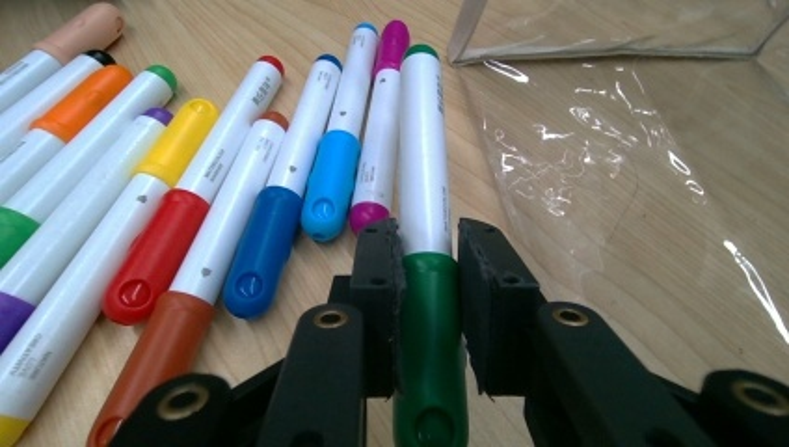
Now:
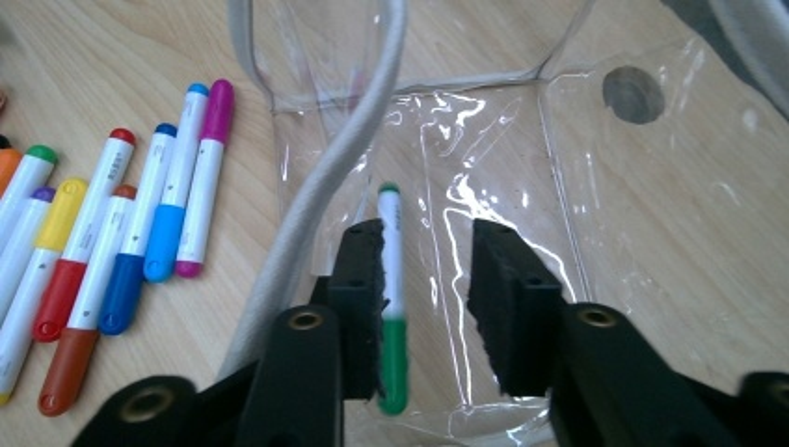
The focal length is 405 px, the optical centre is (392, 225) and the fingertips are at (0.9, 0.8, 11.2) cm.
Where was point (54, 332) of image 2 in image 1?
[146, 300]
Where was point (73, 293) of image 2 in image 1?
[186, 240]
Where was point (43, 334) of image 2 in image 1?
[126, 303]
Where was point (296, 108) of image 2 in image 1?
[482, 57]
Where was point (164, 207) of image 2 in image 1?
[336, 133]
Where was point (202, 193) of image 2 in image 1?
[387, 121]
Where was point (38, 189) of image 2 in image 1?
[152, 108]
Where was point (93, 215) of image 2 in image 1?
[229, 140]
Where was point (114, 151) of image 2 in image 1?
[263, 74]
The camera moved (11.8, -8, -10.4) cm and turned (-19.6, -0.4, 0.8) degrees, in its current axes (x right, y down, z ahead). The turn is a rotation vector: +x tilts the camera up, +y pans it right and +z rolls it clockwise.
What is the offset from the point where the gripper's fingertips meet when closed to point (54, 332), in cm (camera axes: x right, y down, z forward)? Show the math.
Same point in image 1: (146, 300)
Lens distortion: small
Without the rotation = (146, 300) rotated by (19.6, 0.4, -0.8) degrees = (151, 163)
Shift in y = 163 - 332 = -169 px
Pixels from centre = 163 - 225 = -62 px
Depth = (focal length * move down - pixels from centre * move ahead) / shift = (405 * (-8) - (-62) * (-10.4)) / (-169) = (-3240 - 644.8) / (-169) = -3884.8 / (-169) = 23.0 cm
Right of the camera: about -19.4 cm
Down from the camera: about 6.2 cm
From the fingertips = (right, down, depth) - fingertips = (-19.4, 6.2, 23.0) - (0.9, 0.8, 11.2) = (-20.3, 5.4, 11.8) cm
Is that point where the fingertips would close? no
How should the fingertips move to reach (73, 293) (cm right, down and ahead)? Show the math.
Same point in image 1: (186, 240)
Lens distortion: small
Without the rotation = (186, 240) rotated by (19.6, 0.4, -0.8) degrees = (179, 101)
Shift in y = 101 - 293 = -192 px
Pixels from centre = 101 - 225 = -124 px
Depth = (focal length * move down - pixels from centre * move ahead) / shift = (405 * (-8) - (-124) * (-10.4)) / (-192) = (-3240 - 1289.6) / (-192) = -4529.6 / (-192) = 23.6 cm
Right of the camera: about -18.8 cm
Down from the camera: about 4.0 cm
From the fingertips = (right, down, depth) - fingertips = (-18.8, 4.0, 23.6) - (0.9, 0.8, 11.2) = (-19.7, 3.2, 12.4) cm
Is that point where the fingertips would close? no
